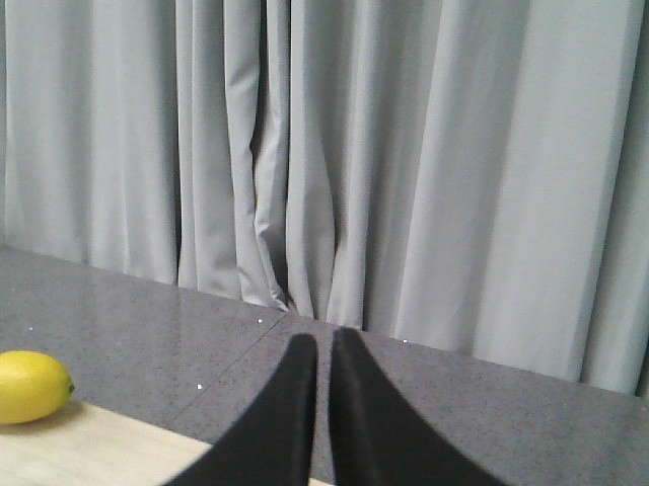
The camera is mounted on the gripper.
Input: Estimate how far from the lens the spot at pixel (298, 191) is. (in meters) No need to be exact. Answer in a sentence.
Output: The spot at pixel (298, 191) lies at roughly 0.70 m from the camera.
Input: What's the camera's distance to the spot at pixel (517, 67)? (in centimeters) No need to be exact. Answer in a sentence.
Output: The estimated depth of the spot at pixel (517, 67) from the camera is 61 cm.
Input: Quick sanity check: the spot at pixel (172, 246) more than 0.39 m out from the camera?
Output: Yes.
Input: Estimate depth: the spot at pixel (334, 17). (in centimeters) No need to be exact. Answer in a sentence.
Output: The camera is separated from the spot at pixel (334, 17) by 66 cm.
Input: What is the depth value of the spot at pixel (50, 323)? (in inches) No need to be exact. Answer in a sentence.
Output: The spot at pixel (50, 323) appears at a camera distance of 27 in.
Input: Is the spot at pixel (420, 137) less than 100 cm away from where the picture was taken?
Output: Yes.
